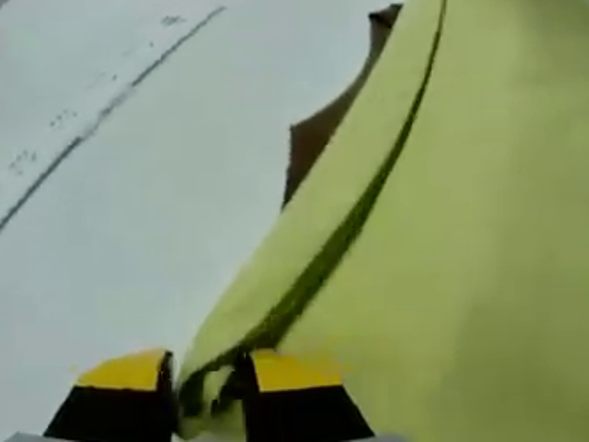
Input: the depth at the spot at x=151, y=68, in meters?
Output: 0.235 meters
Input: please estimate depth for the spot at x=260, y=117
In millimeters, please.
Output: 193 millimeters
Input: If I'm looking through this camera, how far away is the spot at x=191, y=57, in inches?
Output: 9.2 inches
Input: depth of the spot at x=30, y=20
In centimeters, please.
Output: 36.5 centimeters
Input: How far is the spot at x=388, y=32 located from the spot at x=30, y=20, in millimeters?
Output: 467 millimeters
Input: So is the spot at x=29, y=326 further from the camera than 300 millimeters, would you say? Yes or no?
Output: no
